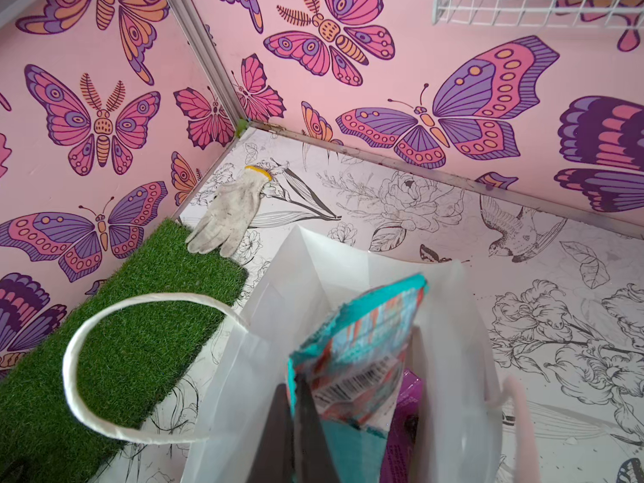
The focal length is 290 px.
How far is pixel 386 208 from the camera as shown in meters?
0.520

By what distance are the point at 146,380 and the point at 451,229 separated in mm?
543

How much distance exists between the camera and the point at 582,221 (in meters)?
0.461

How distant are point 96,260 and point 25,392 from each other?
0.239m

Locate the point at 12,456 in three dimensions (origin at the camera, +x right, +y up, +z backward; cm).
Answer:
(-50.2, -32.7, -41.8)

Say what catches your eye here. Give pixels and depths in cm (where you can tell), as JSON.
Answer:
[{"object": "teal candy bag", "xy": [366, 341]}, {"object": "magenta-purple packet", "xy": [405, 412], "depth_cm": 28.5}]

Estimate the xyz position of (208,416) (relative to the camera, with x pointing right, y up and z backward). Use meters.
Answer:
(-0.071, -0.101, -0.172)

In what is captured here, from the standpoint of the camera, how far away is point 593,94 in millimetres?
357

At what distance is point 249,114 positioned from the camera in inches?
28.55

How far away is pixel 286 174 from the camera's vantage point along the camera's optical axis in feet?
1.976

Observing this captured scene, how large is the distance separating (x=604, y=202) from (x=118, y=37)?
796mm

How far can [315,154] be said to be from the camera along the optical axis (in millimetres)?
613

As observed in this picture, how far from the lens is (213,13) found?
1.714 ft

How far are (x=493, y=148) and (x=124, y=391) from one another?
0.687 meters

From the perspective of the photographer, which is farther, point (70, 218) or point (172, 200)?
point (172, 200)

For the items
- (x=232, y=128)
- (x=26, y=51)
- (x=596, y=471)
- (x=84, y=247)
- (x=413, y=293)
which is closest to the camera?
(x=413, y=293)

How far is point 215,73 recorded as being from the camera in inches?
24.63

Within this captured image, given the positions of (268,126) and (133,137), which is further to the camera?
(268,126)
